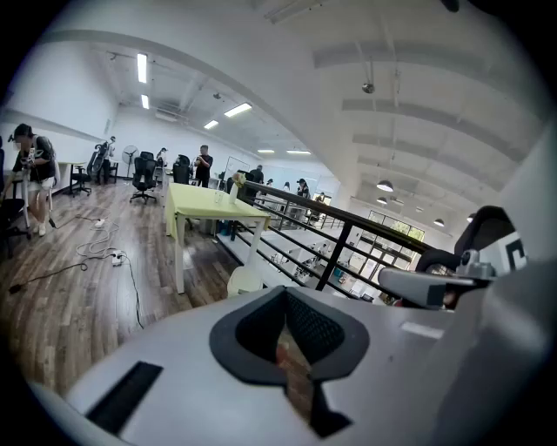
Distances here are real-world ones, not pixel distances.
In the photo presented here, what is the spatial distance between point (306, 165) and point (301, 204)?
16.433 ft

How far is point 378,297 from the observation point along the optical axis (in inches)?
173.00

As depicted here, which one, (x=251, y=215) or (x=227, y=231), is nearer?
(x=251, y=215)

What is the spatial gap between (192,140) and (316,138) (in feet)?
17.026

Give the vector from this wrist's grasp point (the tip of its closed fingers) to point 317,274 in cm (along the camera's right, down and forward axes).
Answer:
(31.7, 41.0, 97.6)

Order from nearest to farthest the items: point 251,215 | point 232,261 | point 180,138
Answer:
point 251,215 < point 232,261 < point 180,138

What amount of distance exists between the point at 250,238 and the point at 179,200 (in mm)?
1492

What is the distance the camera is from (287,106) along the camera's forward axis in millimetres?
1678

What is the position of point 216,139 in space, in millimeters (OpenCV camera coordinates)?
(-2959, -3819, 5137)

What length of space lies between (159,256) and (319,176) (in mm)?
5729

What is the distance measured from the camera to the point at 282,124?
1988 mm

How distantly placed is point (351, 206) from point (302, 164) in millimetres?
3372

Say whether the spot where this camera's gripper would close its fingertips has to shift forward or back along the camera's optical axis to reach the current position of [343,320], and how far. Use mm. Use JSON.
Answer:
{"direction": "back", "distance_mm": 55}

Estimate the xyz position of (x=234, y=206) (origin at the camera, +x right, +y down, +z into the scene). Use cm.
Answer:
(-42.0, -14.2, 116.4)

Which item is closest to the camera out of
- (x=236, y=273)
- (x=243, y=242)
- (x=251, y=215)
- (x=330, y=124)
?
(x=236, y=273)

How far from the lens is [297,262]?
121.6cm

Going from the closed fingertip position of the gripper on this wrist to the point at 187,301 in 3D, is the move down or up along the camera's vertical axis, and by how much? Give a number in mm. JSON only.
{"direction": "down", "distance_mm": 598}

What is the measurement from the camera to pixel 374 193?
5477mm

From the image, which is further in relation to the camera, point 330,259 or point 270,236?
point 270,236

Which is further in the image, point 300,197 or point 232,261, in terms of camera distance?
point 232,261

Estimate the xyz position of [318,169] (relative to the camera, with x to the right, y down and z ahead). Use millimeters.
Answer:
(1621, -2269, 5289)

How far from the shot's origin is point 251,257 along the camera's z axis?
136.5 centimetres

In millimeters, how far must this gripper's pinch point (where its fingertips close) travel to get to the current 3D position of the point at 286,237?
1182

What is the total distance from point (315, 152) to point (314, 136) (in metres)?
0.464

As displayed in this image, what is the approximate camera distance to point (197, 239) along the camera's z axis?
1.782 meters

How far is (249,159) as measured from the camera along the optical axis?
19.006ft

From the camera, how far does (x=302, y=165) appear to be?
5.608m
